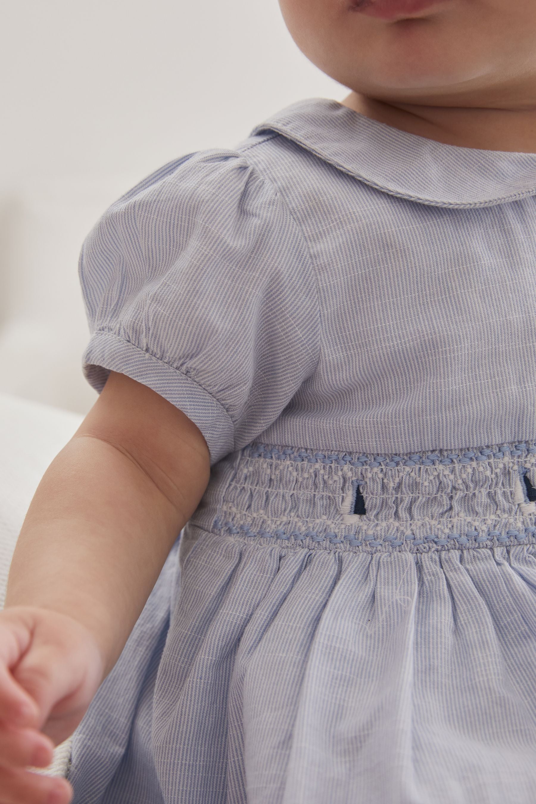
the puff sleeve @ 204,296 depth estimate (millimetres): 426
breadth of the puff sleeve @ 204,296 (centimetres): 11
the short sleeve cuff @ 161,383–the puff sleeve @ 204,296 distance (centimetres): 3
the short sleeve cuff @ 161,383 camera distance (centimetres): 42
